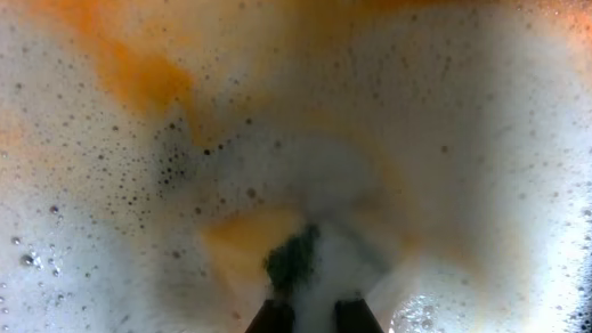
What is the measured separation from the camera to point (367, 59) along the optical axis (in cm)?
8.1

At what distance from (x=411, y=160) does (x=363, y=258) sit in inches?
1.00

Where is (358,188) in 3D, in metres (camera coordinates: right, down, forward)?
(0.015, 0.005, 0.085)

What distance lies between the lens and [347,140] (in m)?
0.084

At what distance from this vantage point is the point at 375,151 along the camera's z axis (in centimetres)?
8.4

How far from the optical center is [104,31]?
3.19 inches

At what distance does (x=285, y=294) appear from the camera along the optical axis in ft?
0.287

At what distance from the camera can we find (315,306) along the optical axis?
0.088 metres

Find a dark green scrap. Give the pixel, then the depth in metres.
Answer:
(290, 259), 0.087 metres

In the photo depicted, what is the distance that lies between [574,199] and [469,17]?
0.051 m

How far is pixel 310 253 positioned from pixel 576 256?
2.59 inches

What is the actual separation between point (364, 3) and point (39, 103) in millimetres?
74

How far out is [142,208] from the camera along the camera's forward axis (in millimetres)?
87

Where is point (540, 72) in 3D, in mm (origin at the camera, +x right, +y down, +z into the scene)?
(56, -22, 82)

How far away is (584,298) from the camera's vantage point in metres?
0.088
